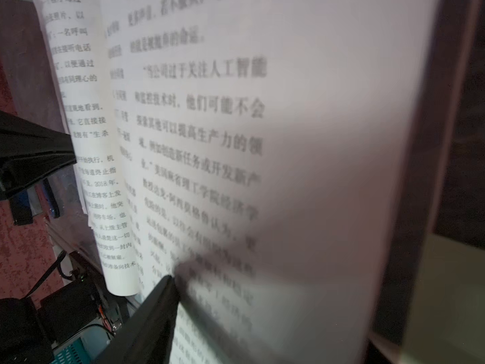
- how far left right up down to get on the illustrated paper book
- 0.0 inches right, then 3.2 inches up
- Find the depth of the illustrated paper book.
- 2.1 inches
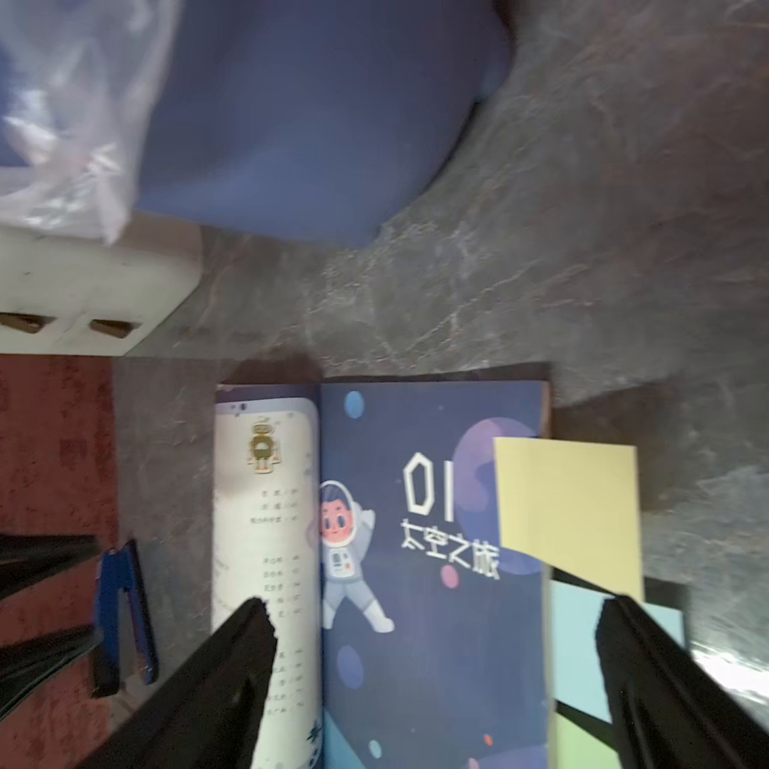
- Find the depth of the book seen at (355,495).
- 11.7 inches
